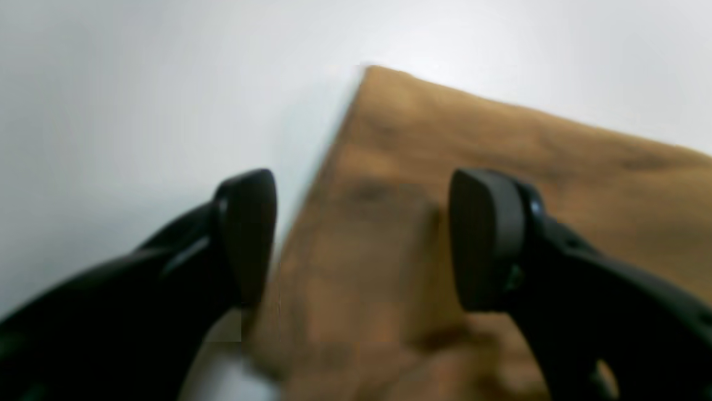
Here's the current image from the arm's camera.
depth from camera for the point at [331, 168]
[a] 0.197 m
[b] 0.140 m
[b] 0.140 m
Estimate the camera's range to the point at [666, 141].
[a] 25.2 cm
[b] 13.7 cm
[b] 13.7 cm
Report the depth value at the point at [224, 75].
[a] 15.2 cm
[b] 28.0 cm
[a] 15.2 cm
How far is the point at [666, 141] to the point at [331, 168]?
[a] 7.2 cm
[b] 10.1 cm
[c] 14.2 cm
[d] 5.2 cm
[c] 14.2 cm
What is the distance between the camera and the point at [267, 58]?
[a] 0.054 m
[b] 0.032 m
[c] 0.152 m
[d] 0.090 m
[c] 0.152 m
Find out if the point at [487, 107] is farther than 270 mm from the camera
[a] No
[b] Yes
[a] No
